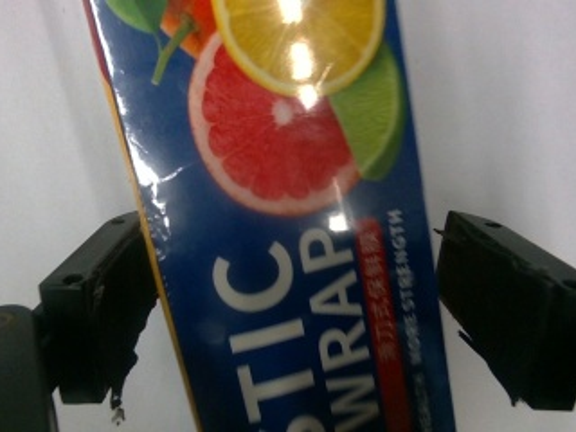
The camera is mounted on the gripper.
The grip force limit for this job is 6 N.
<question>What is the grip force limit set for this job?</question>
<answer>The grip force limit is 6 N.</answer>
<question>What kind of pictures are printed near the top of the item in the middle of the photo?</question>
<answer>Sliced citrus fruit</answer>
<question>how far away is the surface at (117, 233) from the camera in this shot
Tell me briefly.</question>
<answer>The distance from the camera to the surface at (117, 233) is 79 millimetres.</answer>
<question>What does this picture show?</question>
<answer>A blue plastic wrap box with fruit pictures on it lies on a white surface between two black gripper fingers.</answer>
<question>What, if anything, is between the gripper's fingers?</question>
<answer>A blue plastic wrap box</answer>
